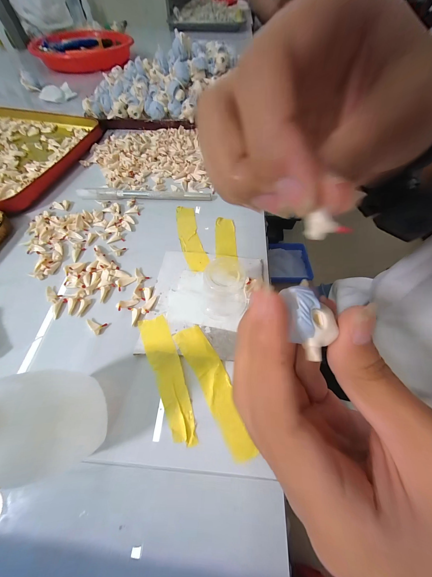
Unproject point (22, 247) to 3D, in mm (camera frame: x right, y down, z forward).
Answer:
(-185, -39, 187)

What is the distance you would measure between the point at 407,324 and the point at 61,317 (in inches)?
12.04

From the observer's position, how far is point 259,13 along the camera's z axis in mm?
856

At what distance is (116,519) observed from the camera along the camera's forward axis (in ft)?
0.33

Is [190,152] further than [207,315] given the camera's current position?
Yes

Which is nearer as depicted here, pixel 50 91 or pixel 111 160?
pixel 111 160

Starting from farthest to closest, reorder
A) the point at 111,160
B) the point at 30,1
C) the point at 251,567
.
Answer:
the point at 30,1, the point at 111,160, the point at 251,567

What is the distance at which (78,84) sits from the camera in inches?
17.26

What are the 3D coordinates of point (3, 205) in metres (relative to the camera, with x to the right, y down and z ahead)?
(-0.216, -0.084, 0.199)

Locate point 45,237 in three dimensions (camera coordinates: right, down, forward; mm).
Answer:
(-166, -50, 191)

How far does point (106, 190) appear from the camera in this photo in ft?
0.72

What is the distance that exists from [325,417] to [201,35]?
1043 mm

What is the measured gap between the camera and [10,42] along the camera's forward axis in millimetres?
491

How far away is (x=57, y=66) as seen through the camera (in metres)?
0.41

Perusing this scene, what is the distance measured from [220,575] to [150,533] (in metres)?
0.04

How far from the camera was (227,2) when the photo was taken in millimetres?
903

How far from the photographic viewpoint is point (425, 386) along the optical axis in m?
0.17

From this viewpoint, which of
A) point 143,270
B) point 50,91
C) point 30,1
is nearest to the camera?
point 143,270

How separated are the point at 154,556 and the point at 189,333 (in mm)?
108

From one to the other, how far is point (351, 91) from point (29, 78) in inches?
22.71

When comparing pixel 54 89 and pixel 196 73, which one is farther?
pixel 54 89

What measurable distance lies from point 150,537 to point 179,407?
5.6 centimetres

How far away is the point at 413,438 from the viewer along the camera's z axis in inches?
2.59
